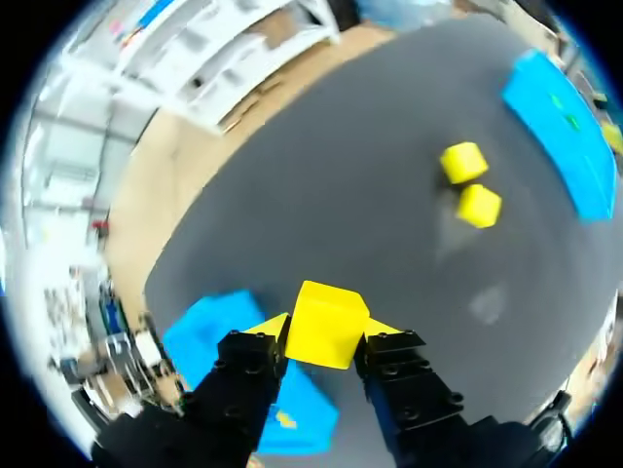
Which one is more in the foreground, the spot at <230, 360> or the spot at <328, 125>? the spot at <230, 360>
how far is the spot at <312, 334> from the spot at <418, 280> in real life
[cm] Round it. approx. 14 centimetres
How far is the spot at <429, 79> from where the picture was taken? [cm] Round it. approx. 18 centimetres
